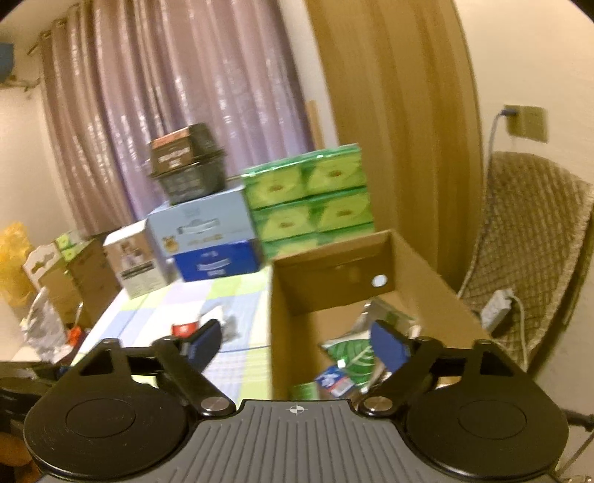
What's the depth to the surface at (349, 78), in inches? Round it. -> 25in
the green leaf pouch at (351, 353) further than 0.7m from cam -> no
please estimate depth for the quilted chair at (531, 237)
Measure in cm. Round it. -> 52cm
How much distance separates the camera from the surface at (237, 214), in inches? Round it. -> 25in
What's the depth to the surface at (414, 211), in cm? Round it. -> 83cm
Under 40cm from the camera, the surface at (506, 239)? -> no
